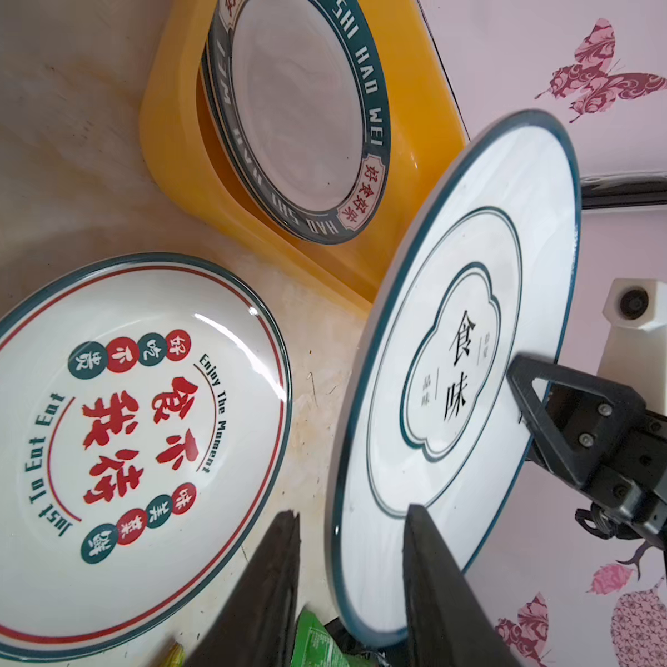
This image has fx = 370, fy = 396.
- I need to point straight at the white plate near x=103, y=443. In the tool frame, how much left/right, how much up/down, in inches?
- left: 5.1 inches, down: 2.3 inches
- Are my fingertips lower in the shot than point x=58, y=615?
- no
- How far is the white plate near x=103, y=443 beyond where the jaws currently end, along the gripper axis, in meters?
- around 0.091 meters
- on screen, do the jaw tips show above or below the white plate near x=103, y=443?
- below
